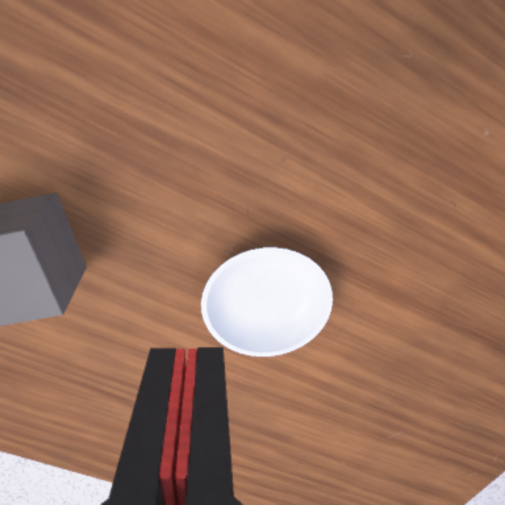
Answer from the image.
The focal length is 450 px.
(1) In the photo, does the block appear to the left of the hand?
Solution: yes
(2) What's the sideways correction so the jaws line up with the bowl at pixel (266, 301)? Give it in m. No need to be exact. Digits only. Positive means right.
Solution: +0.03
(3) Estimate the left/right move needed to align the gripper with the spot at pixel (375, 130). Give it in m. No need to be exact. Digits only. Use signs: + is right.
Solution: +0.09
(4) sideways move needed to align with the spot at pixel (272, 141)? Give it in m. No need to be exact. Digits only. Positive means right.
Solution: +0.03
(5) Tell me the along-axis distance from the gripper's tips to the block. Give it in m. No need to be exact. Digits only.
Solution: 0.10
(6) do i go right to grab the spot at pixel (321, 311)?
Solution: yes
